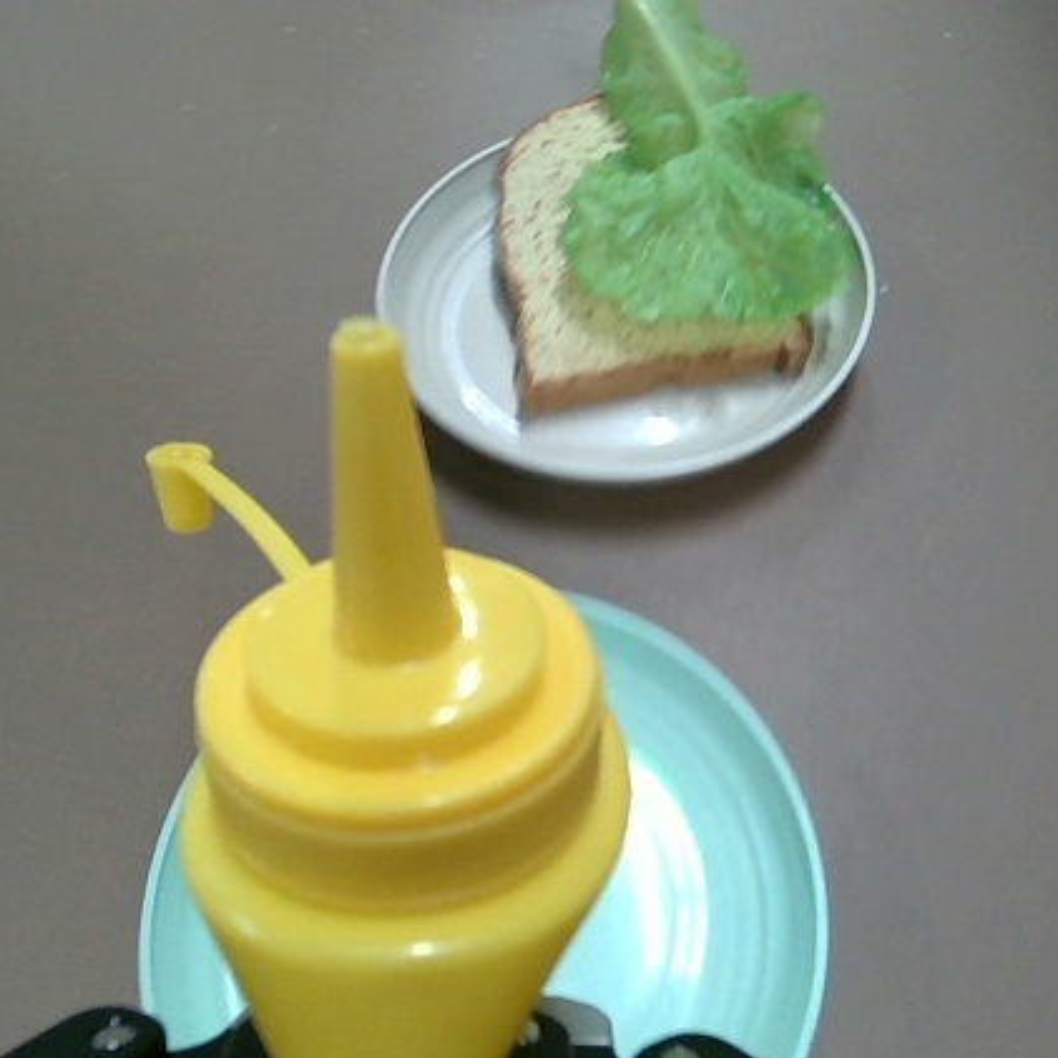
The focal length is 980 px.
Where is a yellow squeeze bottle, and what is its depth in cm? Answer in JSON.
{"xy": [408, 802], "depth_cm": 9.3}
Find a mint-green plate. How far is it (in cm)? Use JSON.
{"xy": [704, 936], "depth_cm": 28.8}
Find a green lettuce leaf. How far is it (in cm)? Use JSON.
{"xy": [709, 219], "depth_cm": 37.0}
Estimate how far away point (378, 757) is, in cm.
9.4
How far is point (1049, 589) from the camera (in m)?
0.339
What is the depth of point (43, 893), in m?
0.318
